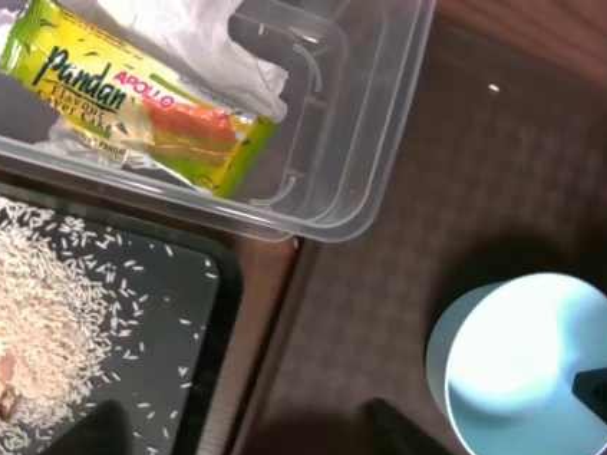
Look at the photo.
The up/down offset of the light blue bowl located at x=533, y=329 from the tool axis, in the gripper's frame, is 4 in down.
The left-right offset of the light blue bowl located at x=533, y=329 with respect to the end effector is 8 in to the right.
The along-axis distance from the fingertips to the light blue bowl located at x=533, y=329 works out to 7 in.
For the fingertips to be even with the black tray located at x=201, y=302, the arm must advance 7 in.
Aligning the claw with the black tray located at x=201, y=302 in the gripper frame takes 1 in to the left and 3 in down.
